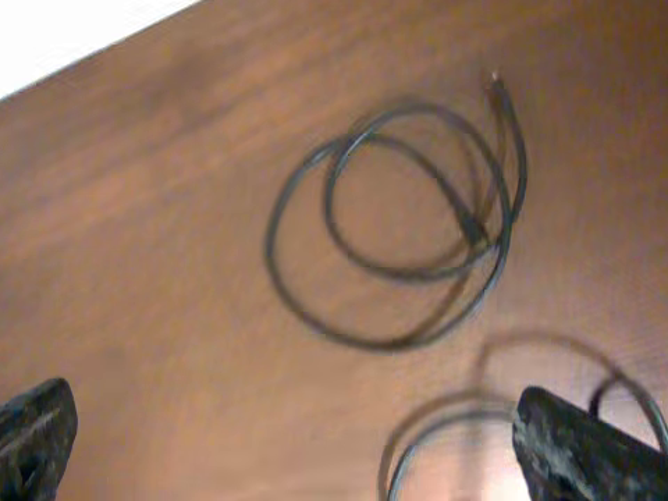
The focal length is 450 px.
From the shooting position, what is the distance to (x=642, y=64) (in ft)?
1.121

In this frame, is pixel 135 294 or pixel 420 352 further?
pixel 135 294

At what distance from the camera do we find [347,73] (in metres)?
0.365

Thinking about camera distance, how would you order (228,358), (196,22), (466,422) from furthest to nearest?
1. (196,22)
2. (228,358)
3. (466,422)

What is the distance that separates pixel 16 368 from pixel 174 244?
7.18 inches

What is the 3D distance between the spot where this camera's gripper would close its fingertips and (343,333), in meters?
0.254

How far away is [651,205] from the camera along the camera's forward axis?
0.332 m

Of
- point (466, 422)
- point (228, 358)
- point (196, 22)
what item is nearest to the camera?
point (466, 422)

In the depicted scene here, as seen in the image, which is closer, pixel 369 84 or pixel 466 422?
pixel 466 422

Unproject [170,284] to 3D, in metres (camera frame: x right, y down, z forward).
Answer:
(-0.136, 0.028, 0.366)

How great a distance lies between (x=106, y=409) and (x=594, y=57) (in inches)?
18.54

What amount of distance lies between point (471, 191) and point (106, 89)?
0.325 m

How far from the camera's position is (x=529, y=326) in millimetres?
333

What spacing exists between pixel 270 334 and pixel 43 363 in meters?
0.205

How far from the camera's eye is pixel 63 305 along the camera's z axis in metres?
0.375

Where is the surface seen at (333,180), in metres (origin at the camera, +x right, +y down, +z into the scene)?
(-0.001, -0.055, 0.358)

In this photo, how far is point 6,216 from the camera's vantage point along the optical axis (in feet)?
1.277

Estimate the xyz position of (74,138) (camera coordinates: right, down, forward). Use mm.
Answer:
(-234, -101, 388)

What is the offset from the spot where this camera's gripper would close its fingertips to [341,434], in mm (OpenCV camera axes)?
(13, 104, 245)

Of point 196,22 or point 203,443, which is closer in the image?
point 203,443

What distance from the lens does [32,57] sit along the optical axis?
36.9 centimetres

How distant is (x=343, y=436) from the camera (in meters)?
0.340

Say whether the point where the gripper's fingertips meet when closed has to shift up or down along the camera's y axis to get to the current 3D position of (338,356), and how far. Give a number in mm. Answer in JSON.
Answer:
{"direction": "down", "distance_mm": 46}

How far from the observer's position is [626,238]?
0.332 m

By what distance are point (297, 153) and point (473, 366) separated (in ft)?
0.689

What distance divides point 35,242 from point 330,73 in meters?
0.298

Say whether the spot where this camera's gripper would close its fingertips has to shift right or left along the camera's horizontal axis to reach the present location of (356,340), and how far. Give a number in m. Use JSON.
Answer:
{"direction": "right", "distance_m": 0.024}
